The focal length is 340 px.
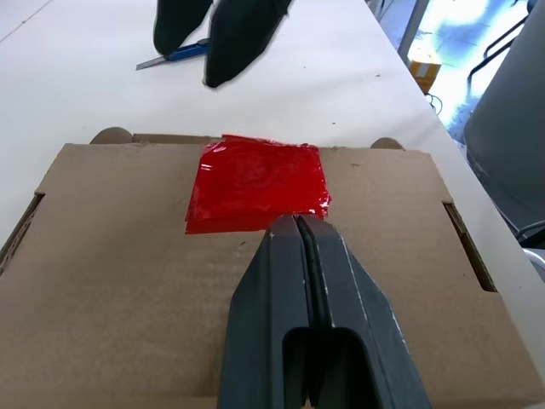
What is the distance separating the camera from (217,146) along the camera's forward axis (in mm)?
127

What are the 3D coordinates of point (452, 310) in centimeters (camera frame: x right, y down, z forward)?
(5.2, 3.0, 9.6)

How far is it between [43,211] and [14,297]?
1.26 inches

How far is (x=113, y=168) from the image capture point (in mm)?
125

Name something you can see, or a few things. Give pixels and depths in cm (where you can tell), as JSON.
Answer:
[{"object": "blue cutter", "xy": [183, 53]}, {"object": "red tape", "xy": [256, 181], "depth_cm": 12.0}]

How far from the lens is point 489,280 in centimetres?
10.4

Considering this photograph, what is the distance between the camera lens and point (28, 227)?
0.358ft

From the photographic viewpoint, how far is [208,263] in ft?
0.328

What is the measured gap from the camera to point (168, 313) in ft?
0.296

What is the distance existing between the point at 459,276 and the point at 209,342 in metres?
0.077

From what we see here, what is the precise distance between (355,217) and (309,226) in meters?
0.040

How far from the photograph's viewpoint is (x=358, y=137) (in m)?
0.239

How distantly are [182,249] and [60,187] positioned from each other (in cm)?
5.4

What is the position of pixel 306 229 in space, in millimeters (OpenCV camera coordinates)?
(8, 6, 83)

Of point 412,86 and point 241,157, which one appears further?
point 412,86

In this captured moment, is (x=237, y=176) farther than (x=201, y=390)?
Yes

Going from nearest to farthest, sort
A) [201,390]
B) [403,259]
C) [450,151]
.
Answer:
[201,390], [403,259], [450,151]

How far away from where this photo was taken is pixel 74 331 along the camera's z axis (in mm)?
86
